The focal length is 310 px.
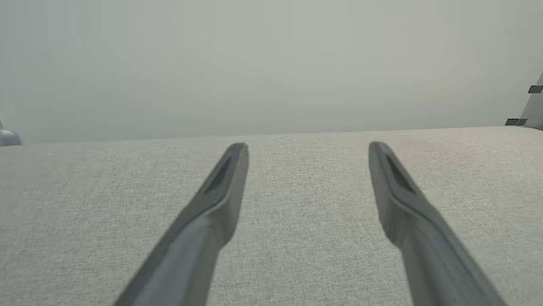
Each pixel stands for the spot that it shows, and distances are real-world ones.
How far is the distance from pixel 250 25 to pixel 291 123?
0.23 m

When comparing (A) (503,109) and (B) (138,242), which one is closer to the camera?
(B) (138,242)

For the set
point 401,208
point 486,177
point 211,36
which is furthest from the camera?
point 211,36

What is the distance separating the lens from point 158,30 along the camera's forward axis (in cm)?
55.4

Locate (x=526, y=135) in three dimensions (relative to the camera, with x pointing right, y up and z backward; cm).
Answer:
(46.9, 3.1, -51.5)

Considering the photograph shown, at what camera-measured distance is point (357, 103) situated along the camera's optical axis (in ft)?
2.20

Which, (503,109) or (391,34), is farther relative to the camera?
(503,109)

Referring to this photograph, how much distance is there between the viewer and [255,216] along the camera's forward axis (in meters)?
0.29

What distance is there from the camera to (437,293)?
2.36 inches

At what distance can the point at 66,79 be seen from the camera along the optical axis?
1.951 feet

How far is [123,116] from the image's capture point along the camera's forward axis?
64.6 centimetres

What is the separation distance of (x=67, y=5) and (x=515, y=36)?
2.938 ft

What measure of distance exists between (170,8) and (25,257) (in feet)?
1.45

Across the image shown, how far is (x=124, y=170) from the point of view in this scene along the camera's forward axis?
0.35 metres

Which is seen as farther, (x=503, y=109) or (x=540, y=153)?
(x=503, y=109)

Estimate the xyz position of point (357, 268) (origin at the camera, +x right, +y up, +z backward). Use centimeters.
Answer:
(7.0, -9.3, -24.9)

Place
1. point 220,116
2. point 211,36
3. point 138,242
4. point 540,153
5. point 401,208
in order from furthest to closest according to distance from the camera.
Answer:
point 220,116 → point 211,36 → point 540,153 → point 138,242 → point 401,208

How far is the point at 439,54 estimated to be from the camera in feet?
2.04

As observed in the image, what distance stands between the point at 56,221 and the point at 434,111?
29.01 inches

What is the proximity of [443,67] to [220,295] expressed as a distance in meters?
0.66

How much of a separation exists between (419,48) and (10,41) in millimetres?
780

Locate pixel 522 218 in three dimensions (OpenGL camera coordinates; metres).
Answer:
(0.269, -0.071, -0.306)

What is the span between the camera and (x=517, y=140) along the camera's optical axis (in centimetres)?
48.8
